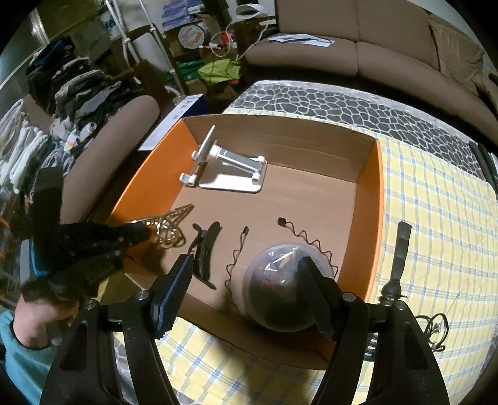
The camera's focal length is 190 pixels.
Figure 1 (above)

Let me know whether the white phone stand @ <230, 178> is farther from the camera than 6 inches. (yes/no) Yes.
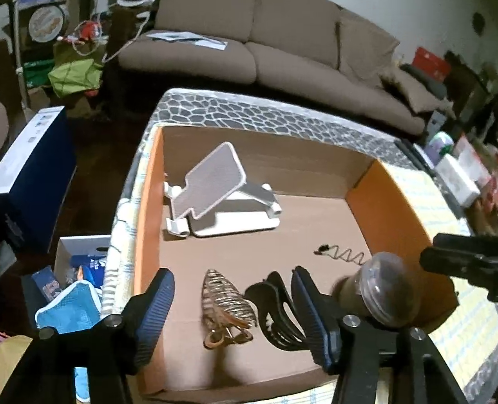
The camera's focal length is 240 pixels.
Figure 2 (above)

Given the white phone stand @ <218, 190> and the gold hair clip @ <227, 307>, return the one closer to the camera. The gold hair clip.
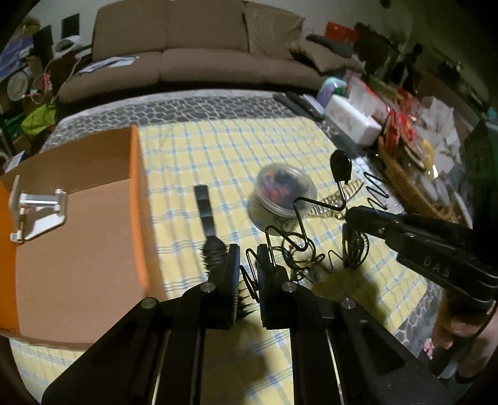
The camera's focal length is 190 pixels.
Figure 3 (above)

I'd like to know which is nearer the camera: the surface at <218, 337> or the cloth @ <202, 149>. The surface at <218, 337>.
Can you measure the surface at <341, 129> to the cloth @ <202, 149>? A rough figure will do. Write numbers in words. Sixteen inches.
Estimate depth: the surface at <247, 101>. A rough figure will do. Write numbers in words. Twenty-one inches.
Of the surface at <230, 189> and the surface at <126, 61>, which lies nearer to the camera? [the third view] The surface at <230, 189>.
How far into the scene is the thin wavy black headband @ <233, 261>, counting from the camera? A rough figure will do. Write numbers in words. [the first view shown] Ten inches.
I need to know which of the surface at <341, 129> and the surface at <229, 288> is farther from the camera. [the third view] The surface at <341, 129>.
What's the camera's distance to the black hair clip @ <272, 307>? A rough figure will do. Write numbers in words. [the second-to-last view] Eight inches.
